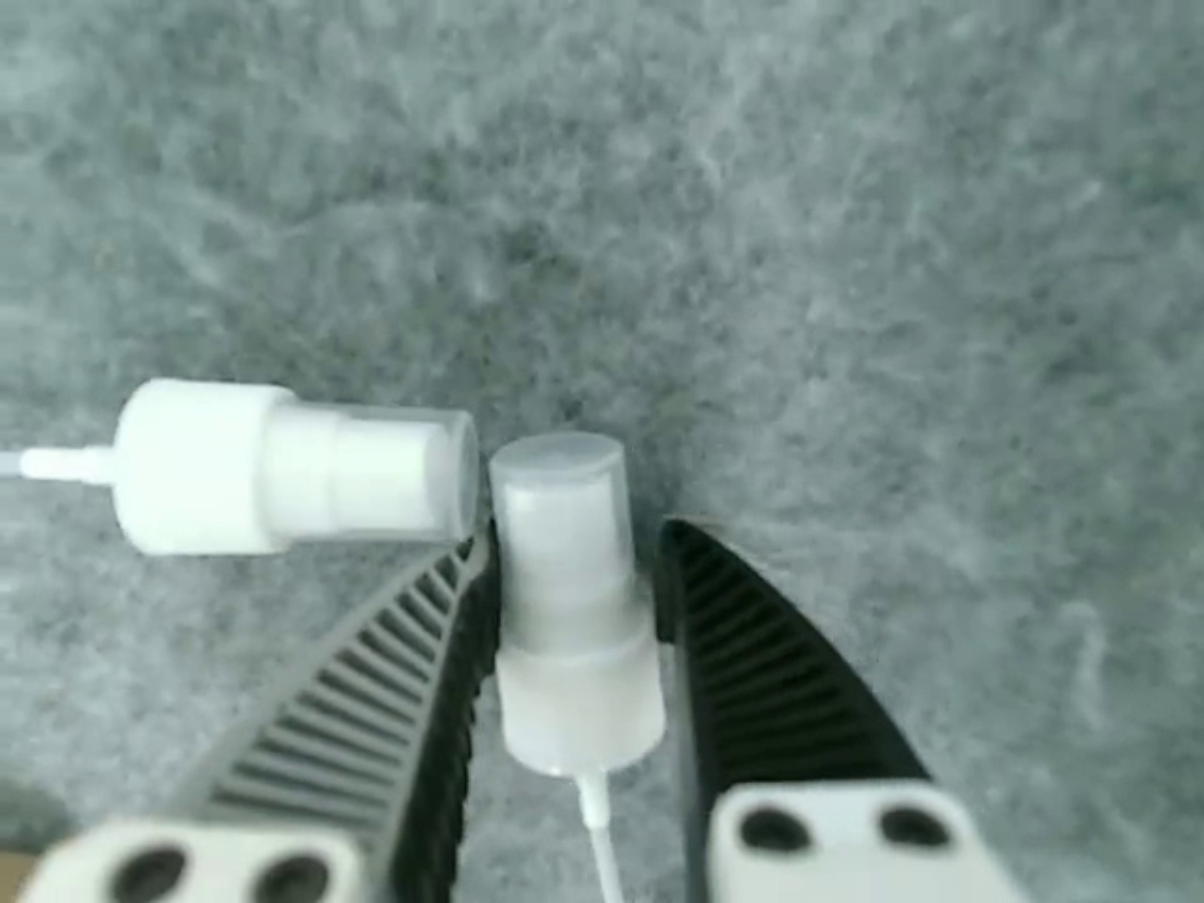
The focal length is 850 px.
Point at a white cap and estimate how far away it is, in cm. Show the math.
Location: (578, 672)
Edges: (502, 611), (635, 598)
Span in the image = √((635 - 502)² + (611 - 598)²) = 134 px
Actual span ≈ 1.9 cm
Depth = focal length × actual span / span in the image = 850 × 1.9 / 134 = 12.1 cm
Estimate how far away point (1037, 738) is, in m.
0.151
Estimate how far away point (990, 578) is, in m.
0.141
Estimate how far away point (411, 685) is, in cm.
9.7
